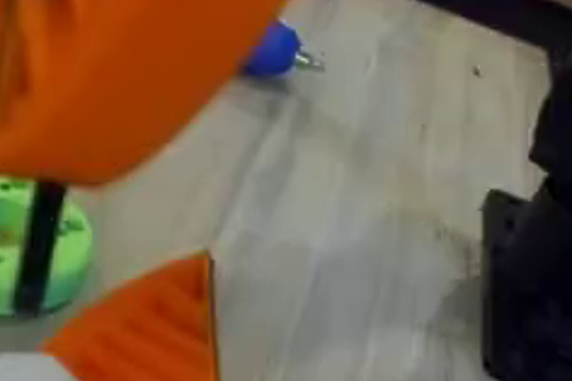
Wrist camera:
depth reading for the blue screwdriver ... 24.9 in
